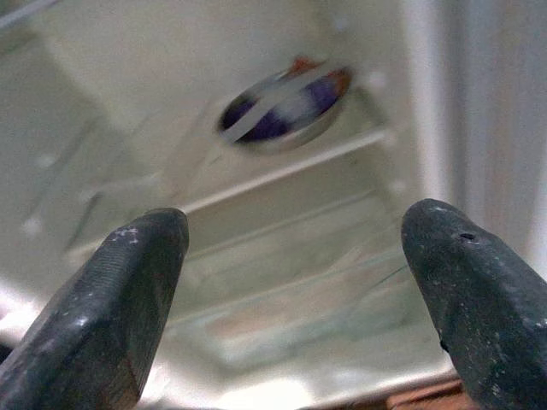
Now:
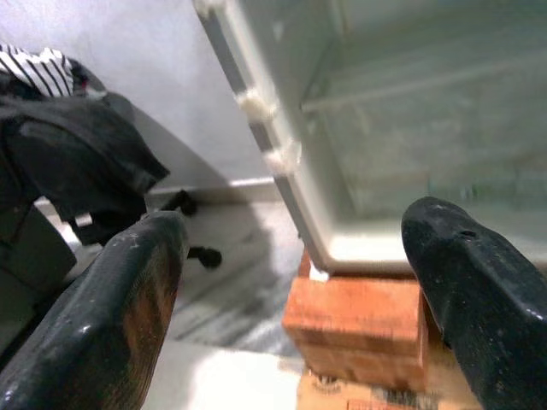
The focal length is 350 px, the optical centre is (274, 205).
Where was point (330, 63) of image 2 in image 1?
hidden
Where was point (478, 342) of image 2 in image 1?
on the gripper
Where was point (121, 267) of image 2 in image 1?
on the gripper
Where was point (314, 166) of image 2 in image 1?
[192, 355]
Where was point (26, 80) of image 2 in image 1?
out of view
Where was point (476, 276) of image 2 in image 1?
on the gripper
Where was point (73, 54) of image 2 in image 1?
out of view
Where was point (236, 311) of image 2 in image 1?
out of view
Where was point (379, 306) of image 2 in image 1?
out of view
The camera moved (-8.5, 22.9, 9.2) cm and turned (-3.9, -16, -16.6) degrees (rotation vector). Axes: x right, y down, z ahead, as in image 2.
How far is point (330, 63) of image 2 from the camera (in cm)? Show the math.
In image 1: hidden, so can't triangulate
Depth by eye ≈ 55.3 cm
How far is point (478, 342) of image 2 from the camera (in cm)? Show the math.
In image 1: it moves with the camera, so can't triangulate
Depth by eye ≈ 6.8 cm
